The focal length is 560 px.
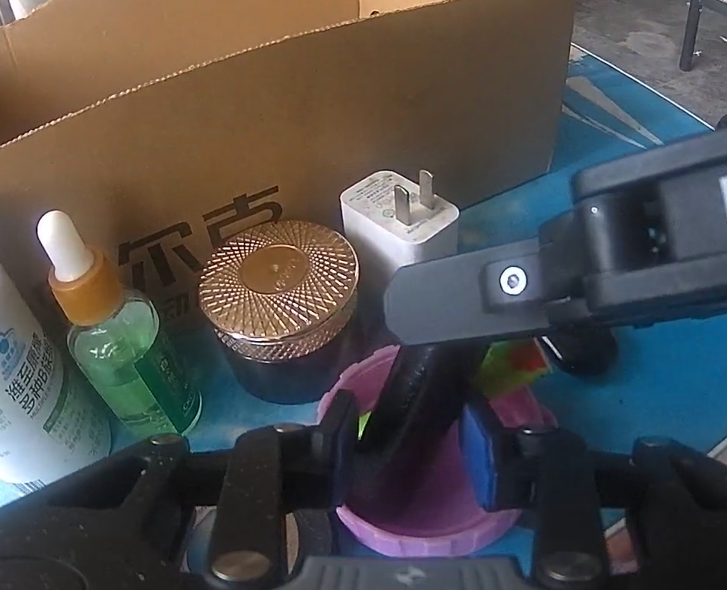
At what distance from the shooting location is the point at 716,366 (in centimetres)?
20.9

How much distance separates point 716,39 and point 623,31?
0.396 meters

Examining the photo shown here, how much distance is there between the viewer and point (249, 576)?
0.197 ft

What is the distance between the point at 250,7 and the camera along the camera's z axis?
0.360 m

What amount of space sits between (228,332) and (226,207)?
0.048 m

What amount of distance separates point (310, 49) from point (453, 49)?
63 millimetres

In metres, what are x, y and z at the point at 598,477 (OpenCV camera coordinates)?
(0.040, 0.032, 0.087)

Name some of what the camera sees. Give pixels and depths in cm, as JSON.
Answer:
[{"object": "cardboard box", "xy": [253, 99], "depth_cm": 18.1}, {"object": "purple lid", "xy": [404, 541], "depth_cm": 14.4}]

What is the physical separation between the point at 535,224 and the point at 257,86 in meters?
0.160

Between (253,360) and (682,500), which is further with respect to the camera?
(253,360)

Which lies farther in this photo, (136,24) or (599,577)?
(136,24)

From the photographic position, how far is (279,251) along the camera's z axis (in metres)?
0.210

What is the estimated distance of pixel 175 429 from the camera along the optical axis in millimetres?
209

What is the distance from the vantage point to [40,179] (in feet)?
0.516

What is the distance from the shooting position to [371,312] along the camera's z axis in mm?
241

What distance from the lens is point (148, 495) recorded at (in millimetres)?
77

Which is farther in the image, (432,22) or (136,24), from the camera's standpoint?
(136,24)

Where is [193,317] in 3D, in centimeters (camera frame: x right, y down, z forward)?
(-7.2, 1.0, 23.1)
